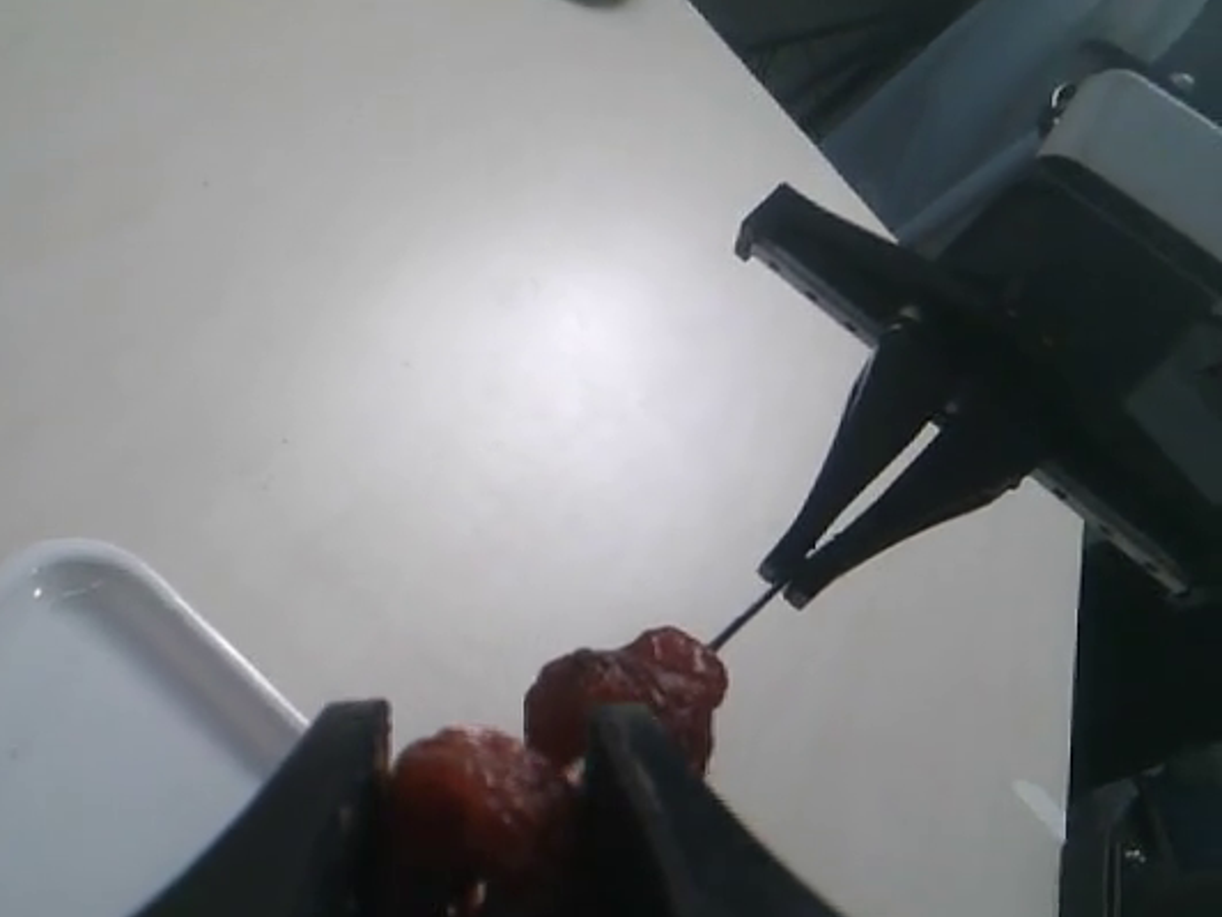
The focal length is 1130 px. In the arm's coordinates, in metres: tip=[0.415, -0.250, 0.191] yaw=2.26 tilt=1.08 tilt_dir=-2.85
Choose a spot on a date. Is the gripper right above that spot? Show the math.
Date: pixel (481, 895)
Going straight down, the gripper lands at: (498, 786)
Offset right in the image ≈ -0.006 m
Offset up in the image ≈ -0.014 m
Image right, in the arm's axes = (cos(yaw), sin(yaw)) = (cos(2.26), sin(2.26)) = (-0.636, 0.772)
Image up, in the arm's axes = (-sin(yaw), cos(yaw)) = (-0.772, -0.636)
Move = offset right · image right + offset up · image up = -0.006 · (-0.636, 0.772) + (-0.014) · (-0.772, -0.636) = (0.015, 0.004) m
Target = tip + move = (0.415, -0.250) + (0.015, 0.004) = (0.430, -0.246) m
Length of the move = √(0.015² + 0.004²) = 0.016 m
Lined up (within 0.02 m)? 0.016 < 0.02, so yes
